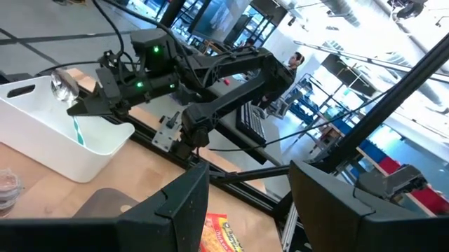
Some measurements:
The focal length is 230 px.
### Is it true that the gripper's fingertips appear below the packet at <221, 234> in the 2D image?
No.

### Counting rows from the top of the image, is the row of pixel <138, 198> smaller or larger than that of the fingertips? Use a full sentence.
The row number is larger for pixel <138, 198>.

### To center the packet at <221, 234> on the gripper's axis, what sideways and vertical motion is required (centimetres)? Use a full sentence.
The gripper should go 2 cm to the left and 31 cm down.

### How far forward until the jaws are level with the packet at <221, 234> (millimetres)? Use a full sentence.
The gripper's remaining advance to be level with the packet at <221, 234> is 264 mm.

